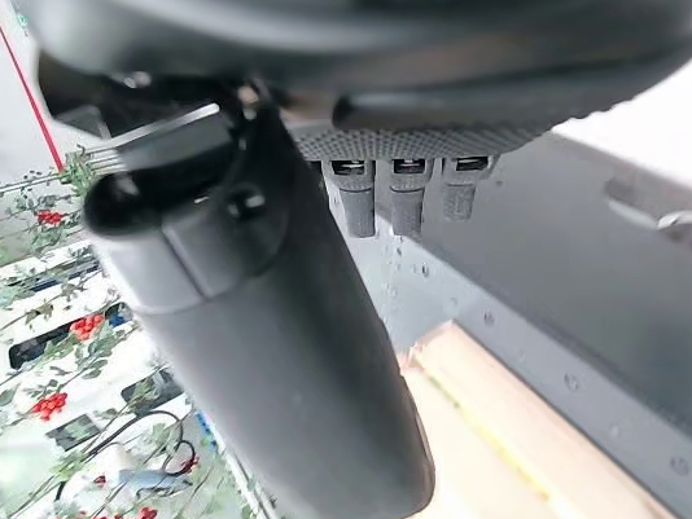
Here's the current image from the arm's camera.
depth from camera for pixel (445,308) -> 423 millimetres
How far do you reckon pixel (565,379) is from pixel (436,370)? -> 120 millimetres
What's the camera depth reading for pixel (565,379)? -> 336 millimetres
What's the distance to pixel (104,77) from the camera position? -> 53 millimetres
